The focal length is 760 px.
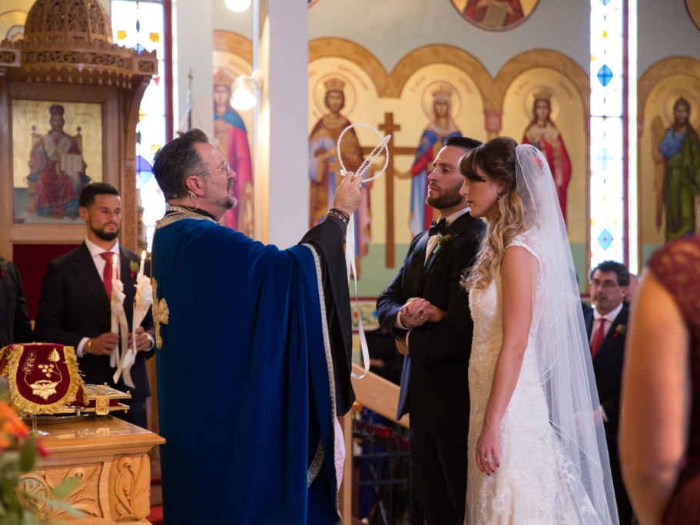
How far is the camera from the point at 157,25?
9074 millimetres

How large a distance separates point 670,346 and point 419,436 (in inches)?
78.2

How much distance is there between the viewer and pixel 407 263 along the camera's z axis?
11.4 feet

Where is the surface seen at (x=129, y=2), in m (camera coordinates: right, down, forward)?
(-2.60, -3.06, 9.00)

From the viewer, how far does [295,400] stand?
259 centimetres

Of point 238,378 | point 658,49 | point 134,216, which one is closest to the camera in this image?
point 238,378

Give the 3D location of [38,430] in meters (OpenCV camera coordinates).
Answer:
(-1.02, 0.55, 2.50)

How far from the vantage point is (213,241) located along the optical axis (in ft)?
8.81

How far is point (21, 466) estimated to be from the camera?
1042mm

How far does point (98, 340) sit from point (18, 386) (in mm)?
1353

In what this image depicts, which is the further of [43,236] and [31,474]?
[43,236]

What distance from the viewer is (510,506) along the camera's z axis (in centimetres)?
262

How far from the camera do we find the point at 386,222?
9.83 m

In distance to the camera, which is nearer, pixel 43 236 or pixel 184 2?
pixel 43 236

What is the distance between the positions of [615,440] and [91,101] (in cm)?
443

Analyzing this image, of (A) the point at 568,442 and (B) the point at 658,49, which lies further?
(B) the point at 658,49

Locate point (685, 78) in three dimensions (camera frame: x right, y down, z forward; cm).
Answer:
(471, -259, 1070)

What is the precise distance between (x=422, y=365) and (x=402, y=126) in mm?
7247

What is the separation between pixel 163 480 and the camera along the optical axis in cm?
283

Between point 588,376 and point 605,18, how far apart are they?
9.25 m

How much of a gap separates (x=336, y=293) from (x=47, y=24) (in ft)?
12.6

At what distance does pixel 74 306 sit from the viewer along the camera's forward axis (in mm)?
4100

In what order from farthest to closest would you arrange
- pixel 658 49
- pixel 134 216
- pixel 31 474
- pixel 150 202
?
pixel 658 49 → pixel 150 202 → pixel 134 216 → pixel 31 474
